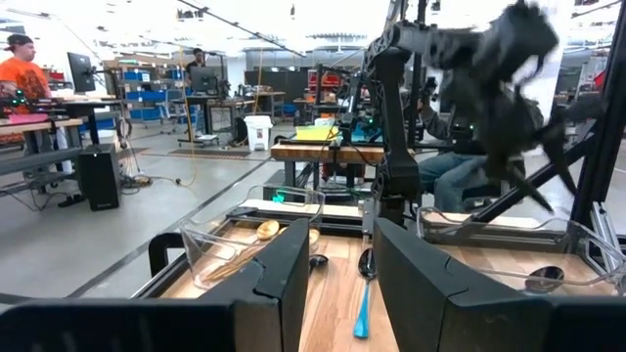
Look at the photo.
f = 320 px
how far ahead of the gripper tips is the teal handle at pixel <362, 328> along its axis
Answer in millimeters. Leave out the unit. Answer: 236
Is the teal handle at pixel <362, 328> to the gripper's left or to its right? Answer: right
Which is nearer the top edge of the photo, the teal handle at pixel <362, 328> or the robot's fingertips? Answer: the robot's fingertips
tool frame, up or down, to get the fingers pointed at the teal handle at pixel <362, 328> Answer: down
